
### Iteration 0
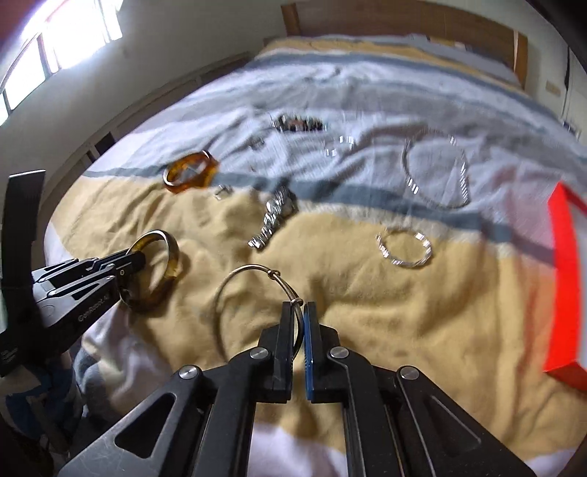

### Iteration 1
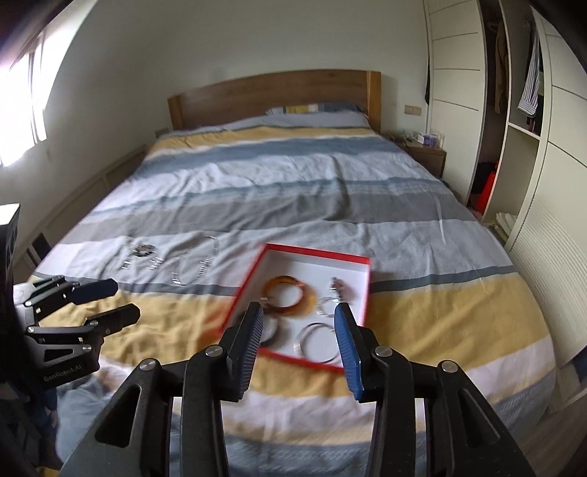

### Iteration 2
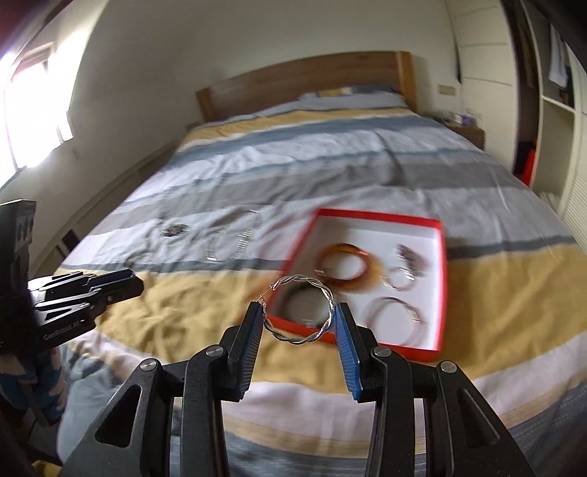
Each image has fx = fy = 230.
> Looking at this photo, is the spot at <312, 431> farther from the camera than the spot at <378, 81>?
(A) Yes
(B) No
B
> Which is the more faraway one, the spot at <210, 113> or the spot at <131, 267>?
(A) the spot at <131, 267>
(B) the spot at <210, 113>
B
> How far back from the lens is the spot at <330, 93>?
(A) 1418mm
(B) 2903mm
A
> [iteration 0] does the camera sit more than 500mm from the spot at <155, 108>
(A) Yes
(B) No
A
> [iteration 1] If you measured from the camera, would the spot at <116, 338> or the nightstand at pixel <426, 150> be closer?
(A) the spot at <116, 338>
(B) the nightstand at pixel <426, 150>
A
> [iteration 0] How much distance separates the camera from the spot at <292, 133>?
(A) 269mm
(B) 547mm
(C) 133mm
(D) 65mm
A
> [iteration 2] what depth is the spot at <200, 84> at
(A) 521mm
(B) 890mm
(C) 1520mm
C
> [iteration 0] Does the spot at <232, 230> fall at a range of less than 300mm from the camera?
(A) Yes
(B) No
A
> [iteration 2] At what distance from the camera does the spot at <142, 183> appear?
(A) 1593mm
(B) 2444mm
A
